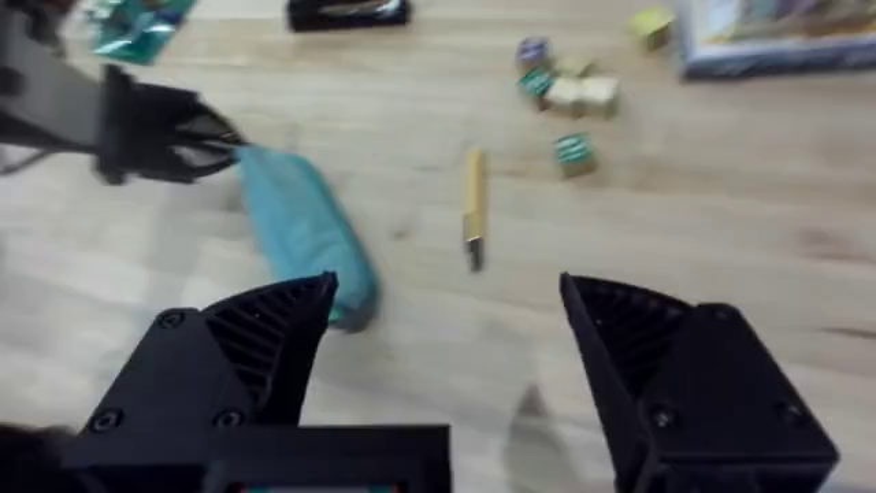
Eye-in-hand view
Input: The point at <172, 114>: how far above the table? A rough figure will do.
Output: 157 mm
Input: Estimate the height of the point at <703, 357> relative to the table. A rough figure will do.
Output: 345 mm
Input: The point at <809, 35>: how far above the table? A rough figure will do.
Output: 34 mm
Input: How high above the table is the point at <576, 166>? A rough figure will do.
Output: 19 mm
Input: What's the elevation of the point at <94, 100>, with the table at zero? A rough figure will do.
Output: 206 mm
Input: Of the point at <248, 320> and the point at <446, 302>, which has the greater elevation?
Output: the point at <248, 320>
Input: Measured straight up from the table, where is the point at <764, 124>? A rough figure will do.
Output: 0 mm
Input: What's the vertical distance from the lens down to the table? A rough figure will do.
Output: 455 mm
